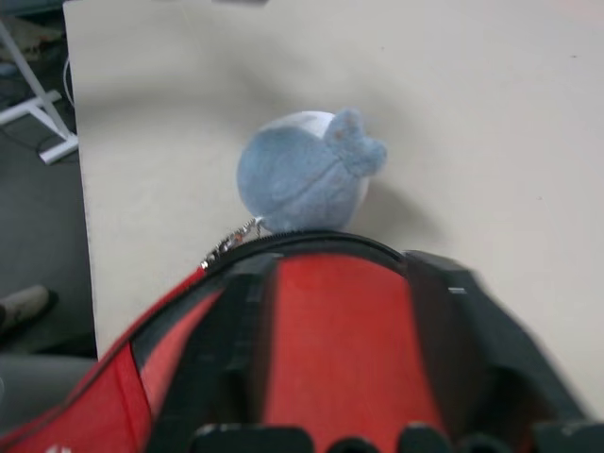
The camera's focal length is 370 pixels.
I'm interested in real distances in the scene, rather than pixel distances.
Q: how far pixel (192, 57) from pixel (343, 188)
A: 0.285 m
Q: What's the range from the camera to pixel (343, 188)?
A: 0.194 m
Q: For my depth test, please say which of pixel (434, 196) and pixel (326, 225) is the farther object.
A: pixel (434, 196)
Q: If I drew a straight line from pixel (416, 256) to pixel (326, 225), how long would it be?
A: 0.117 m
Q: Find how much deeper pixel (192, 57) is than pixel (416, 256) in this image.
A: 0.294 m
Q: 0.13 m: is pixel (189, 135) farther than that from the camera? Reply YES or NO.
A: YES
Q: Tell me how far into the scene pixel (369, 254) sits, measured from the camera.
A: 0.214 m
